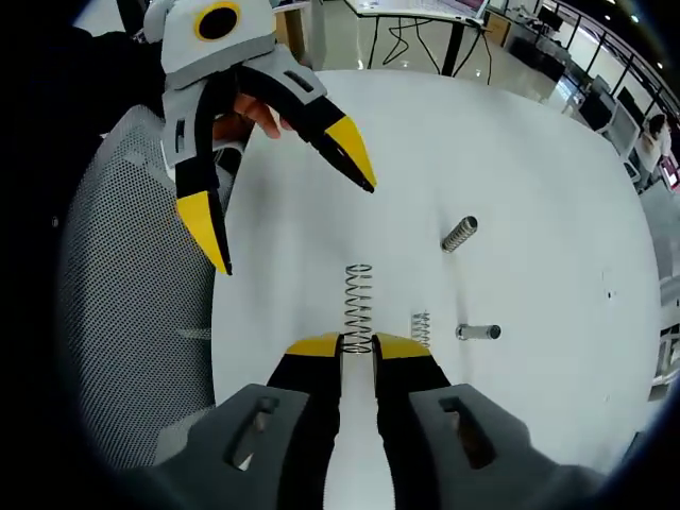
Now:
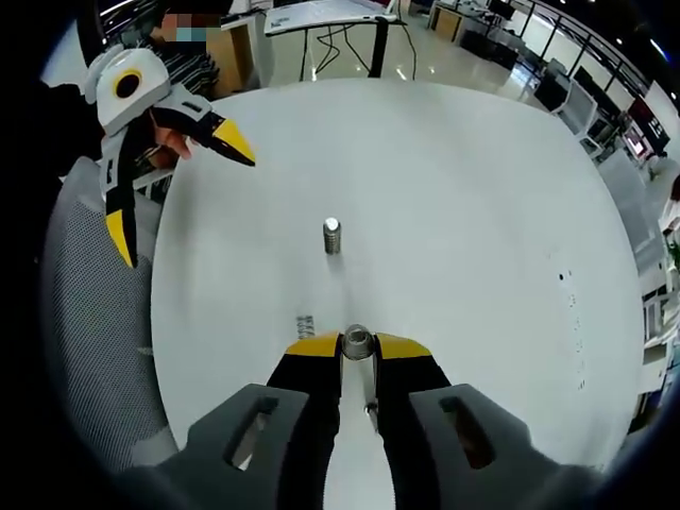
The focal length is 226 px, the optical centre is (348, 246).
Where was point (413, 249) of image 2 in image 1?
[513, 258]
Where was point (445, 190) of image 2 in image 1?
[532, 207]
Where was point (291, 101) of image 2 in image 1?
[385, 91]
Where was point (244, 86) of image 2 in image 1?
hidden
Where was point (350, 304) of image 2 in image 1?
[465, 305]
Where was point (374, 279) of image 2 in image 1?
[485, 283]
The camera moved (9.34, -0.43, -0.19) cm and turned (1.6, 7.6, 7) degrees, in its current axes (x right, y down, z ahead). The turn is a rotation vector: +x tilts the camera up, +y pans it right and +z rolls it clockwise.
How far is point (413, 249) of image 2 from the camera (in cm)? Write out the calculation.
Match in image 1: (513, 258)
Lens distortion: too large to triangulate
Depth by eye ≈ 24.0 cm
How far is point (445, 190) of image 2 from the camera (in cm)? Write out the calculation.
Match in image 1: (532, 207)
Lens distortion: too large to triangulate
Depth by eye ≈ 28.1 cm
